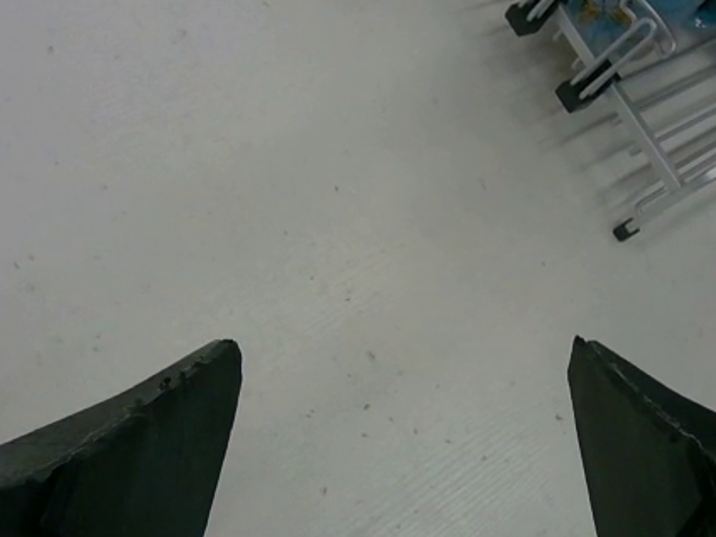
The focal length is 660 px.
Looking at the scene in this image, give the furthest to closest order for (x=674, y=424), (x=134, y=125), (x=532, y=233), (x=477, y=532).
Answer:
1. (x=532, y=233)
2. (x=134, y=125)
3. (x=477, y=532)
4. (x=674, y=424)

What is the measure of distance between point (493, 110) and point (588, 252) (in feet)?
0.396

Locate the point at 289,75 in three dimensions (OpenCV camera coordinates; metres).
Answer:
(-0.043, -0.124, 0.430)

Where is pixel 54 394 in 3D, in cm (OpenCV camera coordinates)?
(-14.8, 6.2, 34.1)

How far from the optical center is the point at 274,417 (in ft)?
1.184

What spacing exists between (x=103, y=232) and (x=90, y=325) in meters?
0.051

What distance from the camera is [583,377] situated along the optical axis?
5.15 inches

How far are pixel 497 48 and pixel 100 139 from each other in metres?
0.279

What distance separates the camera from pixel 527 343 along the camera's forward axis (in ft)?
1.347

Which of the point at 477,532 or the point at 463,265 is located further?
the point at 463,265

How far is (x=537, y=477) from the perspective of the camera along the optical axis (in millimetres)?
385

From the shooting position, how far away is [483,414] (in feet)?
1.276

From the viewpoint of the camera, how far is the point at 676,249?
0.464 metres

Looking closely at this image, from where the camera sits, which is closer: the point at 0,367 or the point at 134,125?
the point at 0,367

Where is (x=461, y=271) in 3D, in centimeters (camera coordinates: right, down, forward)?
(6.7, 0.2, 41.5)

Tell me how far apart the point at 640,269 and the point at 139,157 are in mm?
336

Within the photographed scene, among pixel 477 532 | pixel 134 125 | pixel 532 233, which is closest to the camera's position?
pixel 477 532

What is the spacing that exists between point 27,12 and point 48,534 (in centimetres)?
40.0

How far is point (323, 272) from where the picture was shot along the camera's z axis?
39.3 cm

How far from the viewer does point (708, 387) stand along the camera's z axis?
43.4 cm

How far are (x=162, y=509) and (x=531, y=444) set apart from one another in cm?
32.0

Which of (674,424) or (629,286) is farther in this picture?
(629,286)

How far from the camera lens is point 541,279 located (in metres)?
0.428
